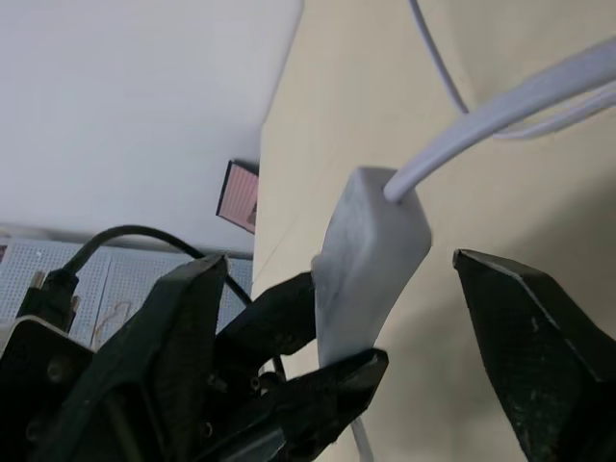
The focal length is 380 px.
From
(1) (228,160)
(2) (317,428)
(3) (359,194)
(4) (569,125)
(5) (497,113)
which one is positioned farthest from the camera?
(1) (228,160)

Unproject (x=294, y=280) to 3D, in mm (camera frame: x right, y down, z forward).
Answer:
(-3, 18, 137)

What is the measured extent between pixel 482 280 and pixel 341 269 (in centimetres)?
3.3

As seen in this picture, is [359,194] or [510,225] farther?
[510,225]

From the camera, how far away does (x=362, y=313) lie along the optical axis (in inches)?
3.67

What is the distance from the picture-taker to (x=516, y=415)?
75mm

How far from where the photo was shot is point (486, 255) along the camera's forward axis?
0.094 meters

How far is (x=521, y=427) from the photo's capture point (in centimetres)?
7.3

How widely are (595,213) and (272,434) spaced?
0.119m

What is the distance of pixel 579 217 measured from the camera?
123mm

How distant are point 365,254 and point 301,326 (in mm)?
71

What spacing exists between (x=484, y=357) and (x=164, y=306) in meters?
0.073

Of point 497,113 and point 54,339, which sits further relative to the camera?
point 54,339

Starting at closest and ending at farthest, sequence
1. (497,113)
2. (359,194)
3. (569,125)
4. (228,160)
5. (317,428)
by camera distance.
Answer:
(497,113) < (359,194) < (317,428) < (569,125) < (228,160)

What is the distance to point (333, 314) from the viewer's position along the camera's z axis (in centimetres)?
9.6

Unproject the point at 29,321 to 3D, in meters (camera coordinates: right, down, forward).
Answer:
(-0.086, 0.029, 0.118)

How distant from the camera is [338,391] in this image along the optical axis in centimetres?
10.3

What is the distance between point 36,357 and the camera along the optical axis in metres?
0.117

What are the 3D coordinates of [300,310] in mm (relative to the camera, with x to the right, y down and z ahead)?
(-1, 28, 135)

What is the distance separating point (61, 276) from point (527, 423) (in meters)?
0.157

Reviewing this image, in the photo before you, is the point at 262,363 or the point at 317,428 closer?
the point at 317,428

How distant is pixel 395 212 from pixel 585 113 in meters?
0.097

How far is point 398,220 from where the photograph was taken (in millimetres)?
76
